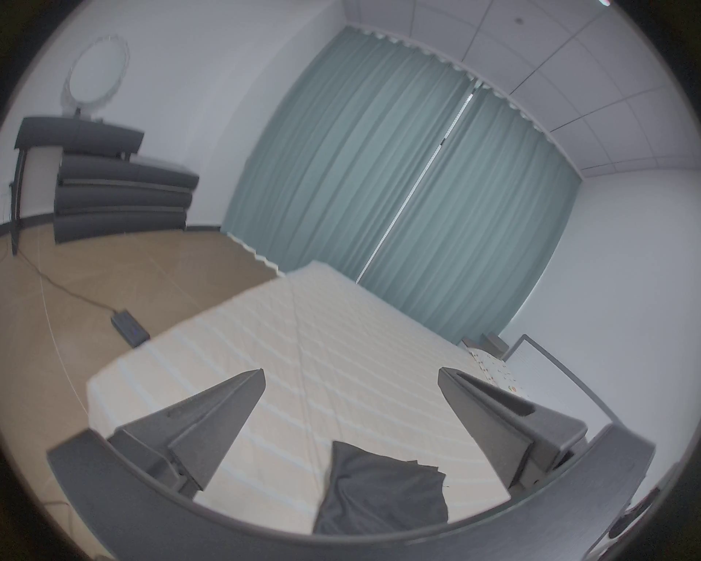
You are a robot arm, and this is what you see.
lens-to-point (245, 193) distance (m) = 1.75
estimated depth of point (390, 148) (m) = 1.45
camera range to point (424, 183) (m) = 1.49
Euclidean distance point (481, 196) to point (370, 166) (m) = 1.05
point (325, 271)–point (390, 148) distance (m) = 1.23
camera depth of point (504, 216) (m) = 1.43
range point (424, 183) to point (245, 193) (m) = 1.77
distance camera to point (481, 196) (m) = 1.43
